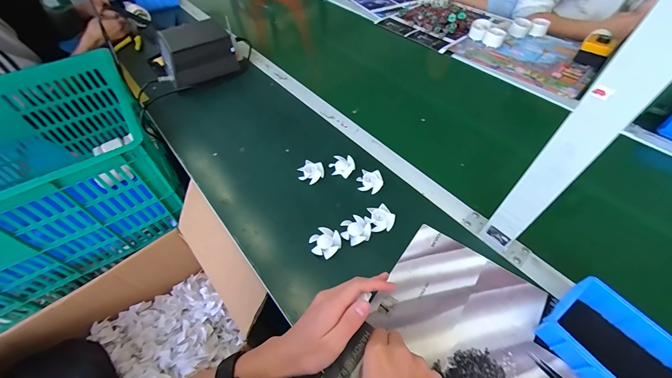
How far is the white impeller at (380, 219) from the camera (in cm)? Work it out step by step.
Endpoints: (381, 203), (381, 231)
Physical size: about 4.5 cm
Apparent size = 231 - 203 = 28 px
Focal length: about 290 px
Distance from the camera = focal length * physical size / apparent size = 290 * 4.5 / 28 = 46.6 cm
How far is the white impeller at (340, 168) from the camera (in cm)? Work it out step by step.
Endpoints: (328, 166), (355, 167)
Physical size: about 5.0 cm
Apparent size = sqrt((355 - 328)^2 + (167 - 166)^2) = 27 px
Distance from the camera = focal length * physical size / apparent size = 290 * 5.0 / 27 = 53.7 cm
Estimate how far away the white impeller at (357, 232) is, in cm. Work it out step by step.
Endpoints: (354, 214), (354, 246)
Physical size: about 5.0 cm
Apparent size = 246 - 214 = 32 px
Distance from the camera = focal length * physical size / apparent size = 290 * 5.0 / 32 = 45.3 cm
